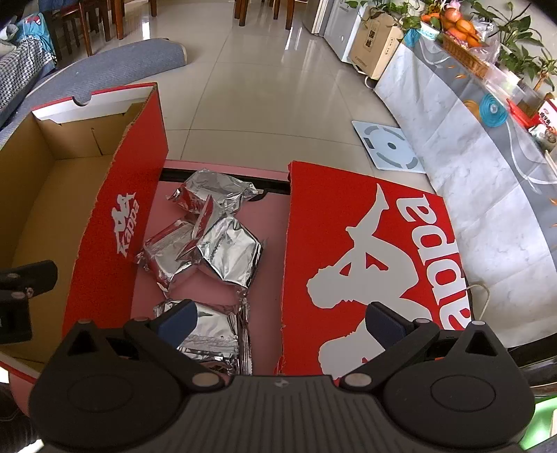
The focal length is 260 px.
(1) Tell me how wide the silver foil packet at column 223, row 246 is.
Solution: 7.0 centimeters
